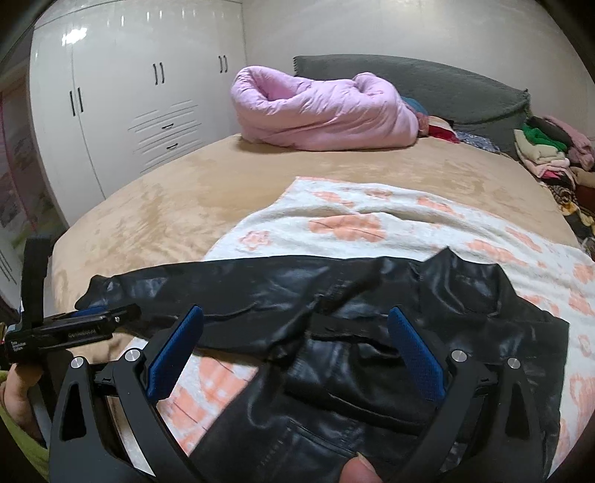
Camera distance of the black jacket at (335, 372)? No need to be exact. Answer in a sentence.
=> I'd estimate 20 centimetres.
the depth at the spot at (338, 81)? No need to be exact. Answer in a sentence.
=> Its depth is about 89 centimetres.
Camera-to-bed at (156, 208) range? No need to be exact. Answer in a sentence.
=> I'd say 60 centimetres.
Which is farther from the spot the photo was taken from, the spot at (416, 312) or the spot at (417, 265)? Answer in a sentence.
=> It's the spot at (417, 265).
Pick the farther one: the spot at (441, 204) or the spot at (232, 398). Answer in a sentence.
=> It's the spot at (441, 204).
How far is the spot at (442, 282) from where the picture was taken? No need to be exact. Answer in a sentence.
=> The spot at (442, 282) sits about 28 centimetres away.
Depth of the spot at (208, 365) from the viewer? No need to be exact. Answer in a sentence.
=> It's 23 centimetres away.
